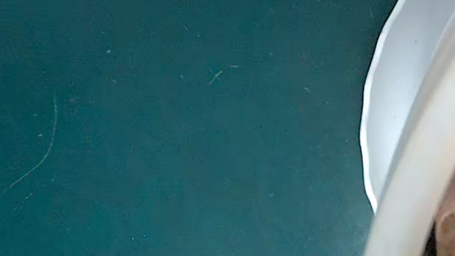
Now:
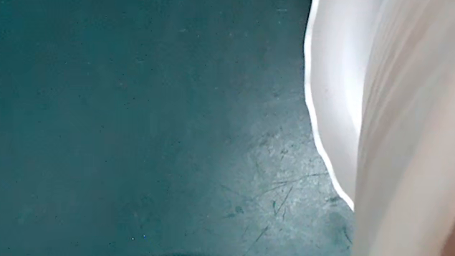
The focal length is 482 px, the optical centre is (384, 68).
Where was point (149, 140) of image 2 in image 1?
out of view
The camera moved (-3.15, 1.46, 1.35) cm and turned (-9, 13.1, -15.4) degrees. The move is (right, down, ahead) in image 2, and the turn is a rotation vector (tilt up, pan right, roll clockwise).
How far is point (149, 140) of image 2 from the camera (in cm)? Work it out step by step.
Same point in image 1: out of view, so can't triangulate
Depth ≈ 24.0 cm
